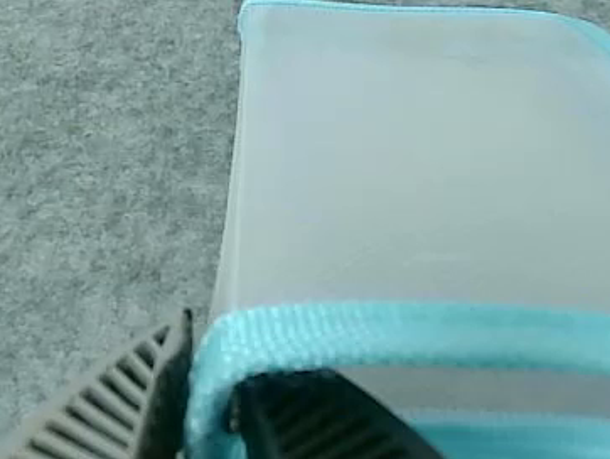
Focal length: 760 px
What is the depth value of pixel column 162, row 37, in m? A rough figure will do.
Around 0.30 metres
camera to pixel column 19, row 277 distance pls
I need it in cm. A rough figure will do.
Around 24 centimetres
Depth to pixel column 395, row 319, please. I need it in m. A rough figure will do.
Around 0.11 metres
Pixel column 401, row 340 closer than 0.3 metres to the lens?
Yes
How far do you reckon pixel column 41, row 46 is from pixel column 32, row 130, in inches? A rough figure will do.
Around 2 inches
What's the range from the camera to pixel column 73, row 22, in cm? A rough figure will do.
Around 31 centimetres
